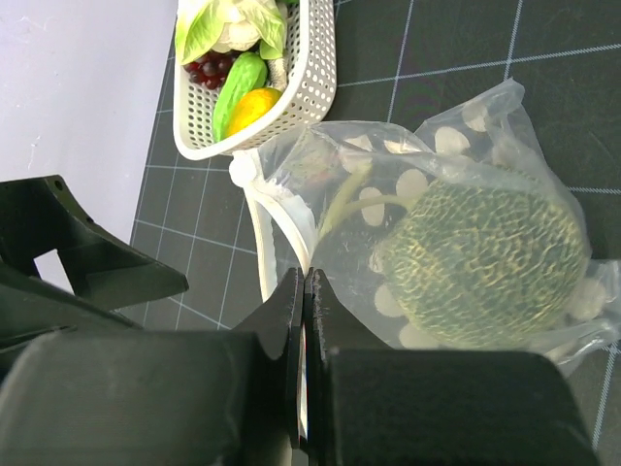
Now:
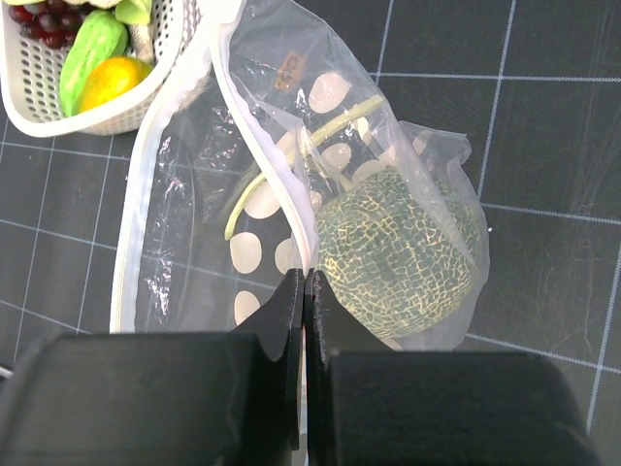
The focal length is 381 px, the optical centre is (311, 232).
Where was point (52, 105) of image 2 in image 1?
[208, 135]
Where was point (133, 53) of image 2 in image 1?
[271, 85]
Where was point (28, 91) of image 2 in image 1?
[191, 125]
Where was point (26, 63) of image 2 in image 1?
[192, 103]
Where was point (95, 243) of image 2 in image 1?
[236, 247]
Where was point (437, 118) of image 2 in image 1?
[583, 99]
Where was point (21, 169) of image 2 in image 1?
[186, 187]
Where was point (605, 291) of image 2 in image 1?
out of view
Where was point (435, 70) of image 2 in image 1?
[580, 45]
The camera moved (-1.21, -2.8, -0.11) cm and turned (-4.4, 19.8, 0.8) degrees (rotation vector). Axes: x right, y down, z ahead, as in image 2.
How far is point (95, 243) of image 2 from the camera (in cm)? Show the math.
Match in image 1: (236, 247)
Lens distortion: small
Without the rotation = (236, 247) rotated by (4.4, -19.8, -0.8) degrees = (83, 220)
Parallax in y = 220 - 243 = -23 px
Pixels from centre = 220 - 232 = -12 px
Depth = (focal length * move down - pixels from centre * move ahead) / parallax = (381 * (-2.8) - (-12) * (-0.11)) / (-23) = (-1066.8 - 1.32) / (-23) = -1068.12 / (-23) = 46.4 cm
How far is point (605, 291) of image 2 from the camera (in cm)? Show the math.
Match in image 1: out of view, so can't triangulate
Depth by eye ~ 28.2 cm
